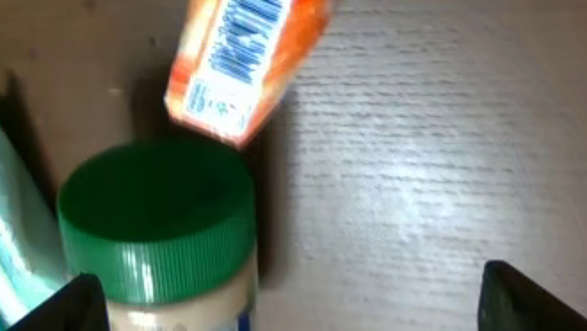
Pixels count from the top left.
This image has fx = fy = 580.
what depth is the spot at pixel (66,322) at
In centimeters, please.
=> 8.1 cm
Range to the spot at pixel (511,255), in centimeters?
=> 21.6 cm
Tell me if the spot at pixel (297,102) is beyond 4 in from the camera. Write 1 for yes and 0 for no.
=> 1
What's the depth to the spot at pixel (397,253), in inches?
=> 9.0 in
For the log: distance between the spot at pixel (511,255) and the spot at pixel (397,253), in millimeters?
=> 41 mm
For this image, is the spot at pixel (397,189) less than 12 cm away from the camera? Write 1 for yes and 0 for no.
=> 0
